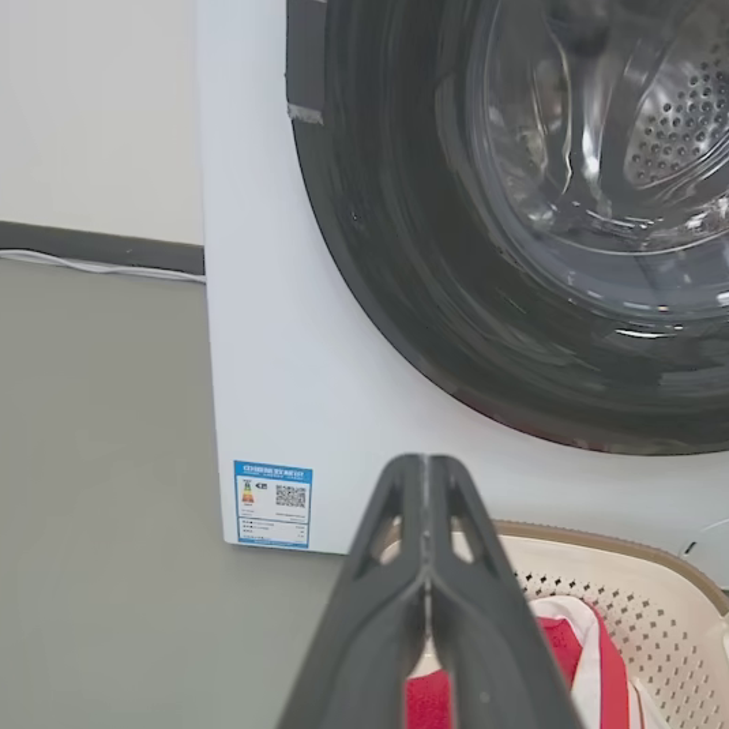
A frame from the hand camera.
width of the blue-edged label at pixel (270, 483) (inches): 2.6
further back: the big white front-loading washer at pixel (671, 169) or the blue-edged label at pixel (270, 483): blue-edged label
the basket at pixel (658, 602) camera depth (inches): 21.8
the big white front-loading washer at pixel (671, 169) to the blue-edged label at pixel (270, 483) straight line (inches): 15.8
